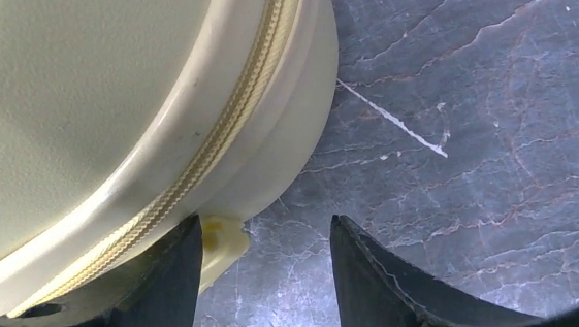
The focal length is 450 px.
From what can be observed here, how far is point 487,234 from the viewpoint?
0.196m

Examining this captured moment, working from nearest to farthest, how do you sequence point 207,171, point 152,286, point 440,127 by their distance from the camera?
point 152,286
point 207,171
point 440,127

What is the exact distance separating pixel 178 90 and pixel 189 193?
3.4 cm

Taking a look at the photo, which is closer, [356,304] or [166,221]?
[356,304]

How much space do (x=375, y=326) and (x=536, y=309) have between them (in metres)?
0.135

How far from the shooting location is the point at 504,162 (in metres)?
0.197

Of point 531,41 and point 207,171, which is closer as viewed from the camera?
point 207,171

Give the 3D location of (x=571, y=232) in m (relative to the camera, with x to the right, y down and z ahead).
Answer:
(0.115, 0.028, 0.185)

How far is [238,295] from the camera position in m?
0.234

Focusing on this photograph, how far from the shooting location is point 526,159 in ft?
0.638

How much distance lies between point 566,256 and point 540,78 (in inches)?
2.96

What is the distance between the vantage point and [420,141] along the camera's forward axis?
0.692ft

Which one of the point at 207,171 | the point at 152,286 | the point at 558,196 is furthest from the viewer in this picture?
the point at 558,196

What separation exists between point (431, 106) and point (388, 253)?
0.122 metres

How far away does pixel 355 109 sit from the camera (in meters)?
0.224

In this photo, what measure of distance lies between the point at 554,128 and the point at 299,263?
0.129m

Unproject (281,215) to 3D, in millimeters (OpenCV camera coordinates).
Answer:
(-5, 27, 231)

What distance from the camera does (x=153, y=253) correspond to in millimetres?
104

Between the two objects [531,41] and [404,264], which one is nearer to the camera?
[404,264]

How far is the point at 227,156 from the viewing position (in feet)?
0.421

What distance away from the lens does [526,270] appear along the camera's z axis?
189 millimetres

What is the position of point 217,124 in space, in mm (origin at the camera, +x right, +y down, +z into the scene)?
(-20, -11, 120)

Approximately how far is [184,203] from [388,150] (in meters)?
0.117
